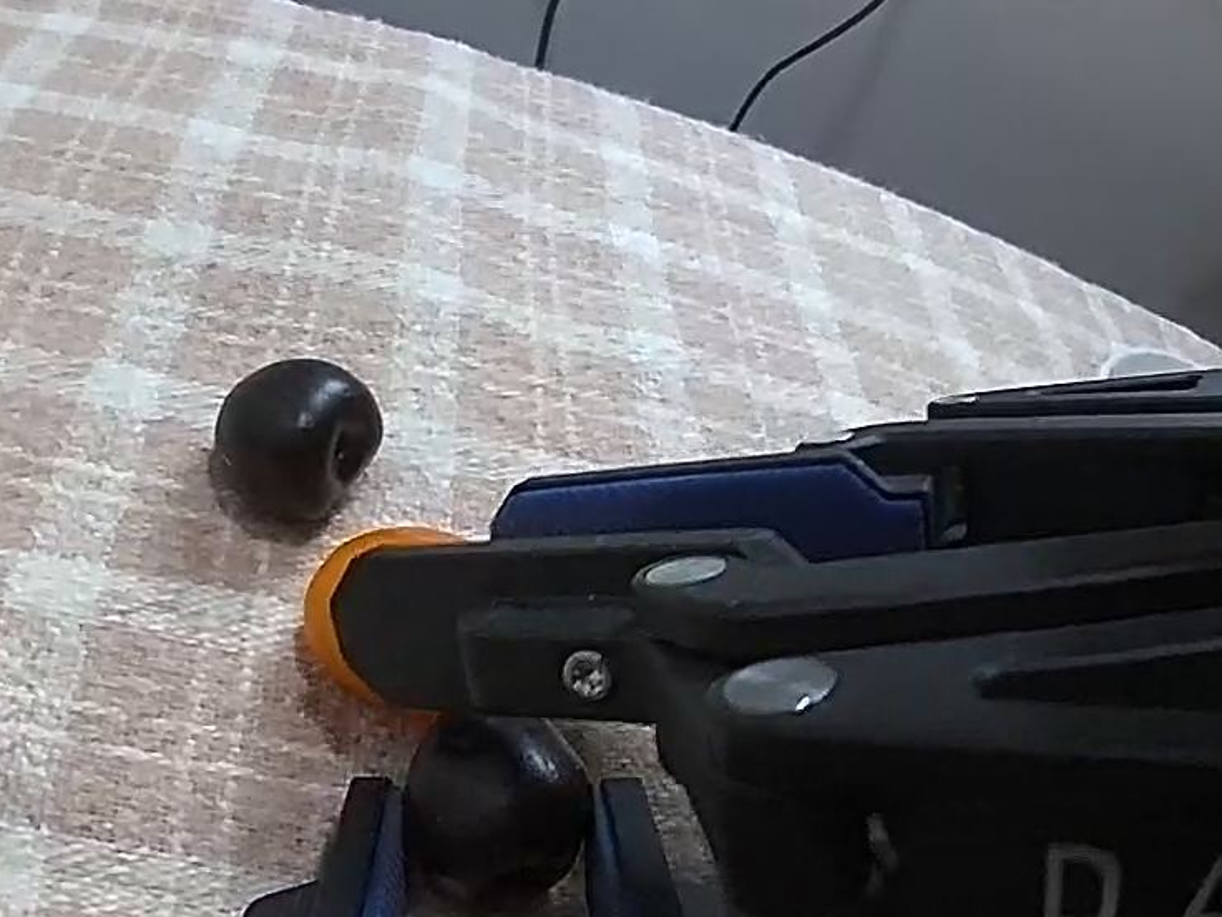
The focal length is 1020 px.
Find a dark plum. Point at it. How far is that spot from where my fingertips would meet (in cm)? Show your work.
Where the fingertips would meet: pixel (495, 812), depth ≈ 13.1 cm
Dark plum: pixel (497, 809), depth ≈ 11.3 cm
Ahead = object depth - fingertip depth = 11.3 - 13.1 = -1.8 cm
Right of the fingertips ≈ 0.0 cm
Down from the fingertips ≈ -0.5 cm
Distance = √(ahead² + right² + down²) = √((-1.8)² + 0.0² + (-0.5)²) = 1.9 cm
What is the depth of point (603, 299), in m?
0.208
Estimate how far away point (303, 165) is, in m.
0.200
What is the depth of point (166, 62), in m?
0.209
